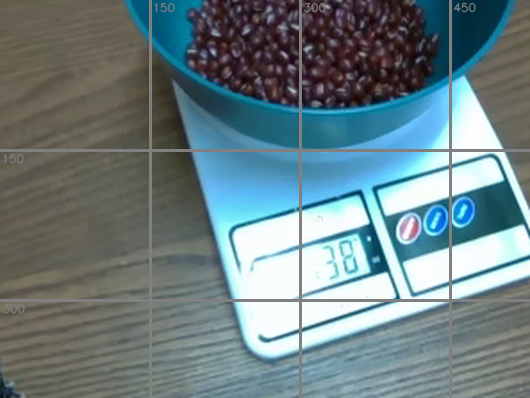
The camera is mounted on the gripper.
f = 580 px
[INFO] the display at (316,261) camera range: 10.7 in
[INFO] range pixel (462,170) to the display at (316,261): 3.5 in
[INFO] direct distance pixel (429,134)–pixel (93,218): 7.0 in
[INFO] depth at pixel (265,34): 11.1 in
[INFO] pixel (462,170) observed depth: 11.3 in
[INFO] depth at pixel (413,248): 10.8 in
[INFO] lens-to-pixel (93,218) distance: 11.9 in
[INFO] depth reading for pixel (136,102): 13.0 in
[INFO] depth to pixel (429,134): 11.6 in
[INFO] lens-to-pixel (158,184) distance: 12.2 in
